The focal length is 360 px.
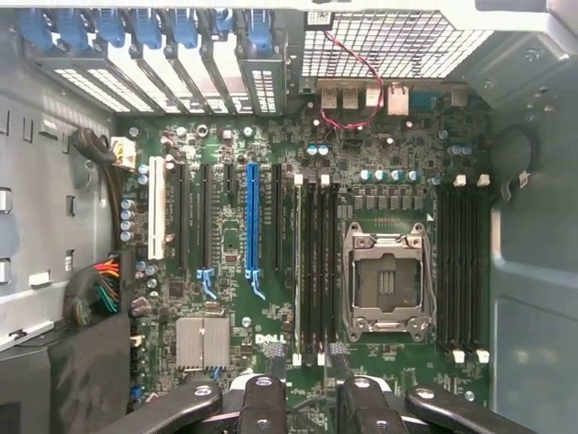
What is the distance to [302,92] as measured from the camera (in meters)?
0.291

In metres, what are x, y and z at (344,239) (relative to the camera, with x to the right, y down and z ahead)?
(0.049, 0.015, 0.308)

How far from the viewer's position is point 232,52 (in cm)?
20.6

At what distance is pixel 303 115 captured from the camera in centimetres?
31.5

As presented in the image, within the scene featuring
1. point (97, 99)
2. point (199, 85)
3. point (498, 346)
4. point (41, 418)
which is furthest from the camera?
point (498, 346)

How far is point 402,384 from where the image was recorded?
313 mm

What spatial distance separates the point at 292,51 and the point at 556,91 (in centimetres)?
17.2

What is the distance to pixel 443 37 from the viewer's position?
0.217 m

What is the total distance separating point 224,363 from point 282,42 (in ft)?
0.826

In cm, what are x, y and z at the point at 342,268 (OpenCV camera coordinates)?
(4.8, 4.2, 31.2)

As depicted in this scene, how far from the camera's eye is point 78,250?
263mm

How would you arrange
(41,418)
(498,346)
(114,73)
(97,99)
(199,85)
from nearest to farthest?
(41,418), (114,73), (199,85), (97,99), (498,346)

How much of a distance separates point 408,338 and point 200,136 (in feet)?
0.840

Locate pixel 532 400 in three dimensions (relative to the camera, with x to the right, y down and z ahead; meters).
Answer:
(0.181, 0.133, 0.261)

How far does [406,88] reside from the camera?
0.285 m

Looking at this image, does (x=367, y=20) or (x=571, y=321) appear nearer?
(x=367, y=20)

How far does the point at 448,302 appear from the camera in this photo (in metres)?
0.312

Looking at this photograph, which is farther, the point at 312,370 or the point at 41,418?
the point at 312,370

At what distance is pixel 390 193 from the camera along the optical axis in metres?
0.314

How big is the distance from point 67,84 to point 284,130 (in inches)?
6.55

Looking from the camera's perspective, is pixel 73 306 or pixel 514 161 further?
pixel 514 161

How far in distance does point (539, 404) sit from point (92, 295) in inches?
13.54

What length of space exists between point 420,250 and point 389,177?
69 mm
